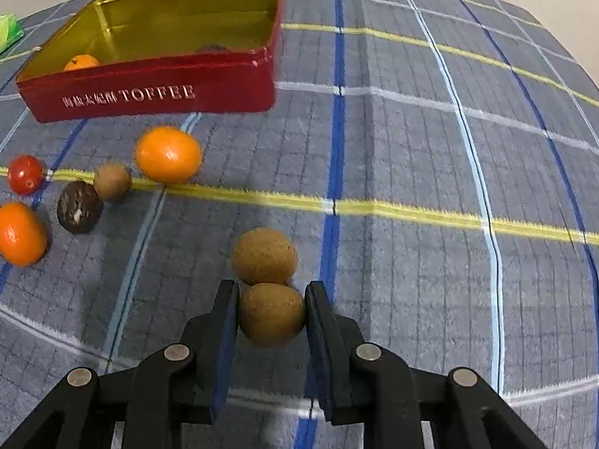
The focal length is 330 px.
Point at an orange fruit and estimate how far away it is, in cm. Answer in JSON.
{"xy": [168, 156], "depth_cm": 17.9}
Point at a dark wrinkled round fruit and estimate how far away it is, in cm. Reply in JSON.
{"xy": [77, 210], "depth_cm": 16.6}
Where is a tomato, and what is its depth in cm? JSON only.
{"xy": [25, 175], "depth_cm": 18.7}
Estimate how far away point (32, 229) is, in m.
0.157
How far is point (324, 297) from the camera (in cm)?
10.7
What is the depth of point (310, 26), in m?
0.306
